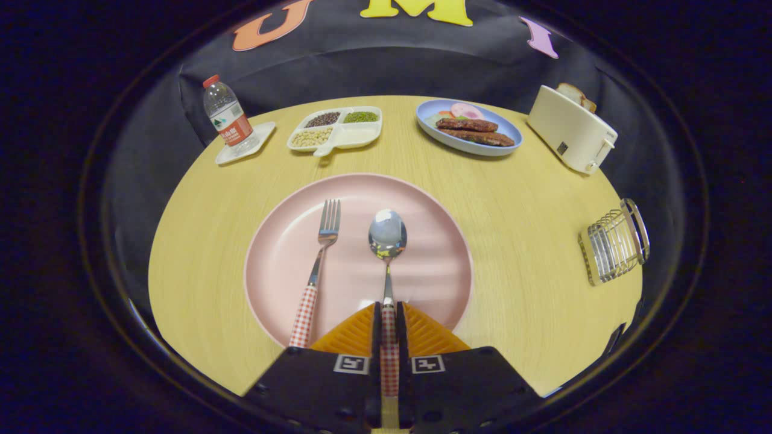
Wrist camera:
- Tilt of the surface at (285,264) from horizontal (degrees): 5
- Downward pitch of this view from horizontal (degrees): 60
